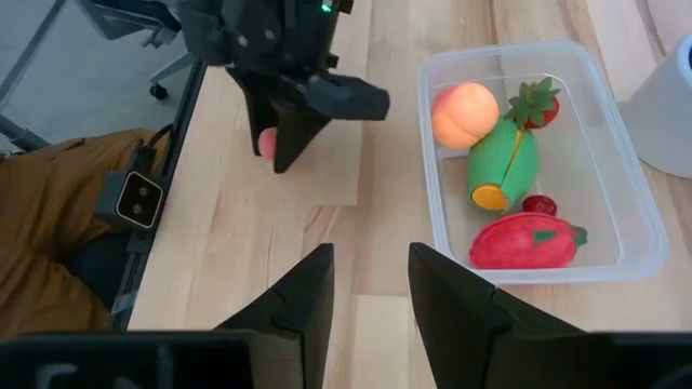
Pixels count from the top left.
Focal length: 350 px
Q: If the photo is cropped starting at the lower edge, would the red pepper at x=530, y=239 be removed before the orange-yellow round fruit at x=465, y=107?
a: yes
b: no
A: a
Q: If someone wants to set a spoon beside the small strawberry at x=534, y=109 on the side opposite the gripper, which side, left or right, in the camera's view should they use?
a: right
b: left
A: a
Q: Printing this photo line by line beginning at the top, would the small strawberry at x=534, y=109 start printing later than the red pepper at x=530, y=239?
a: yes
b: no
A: b
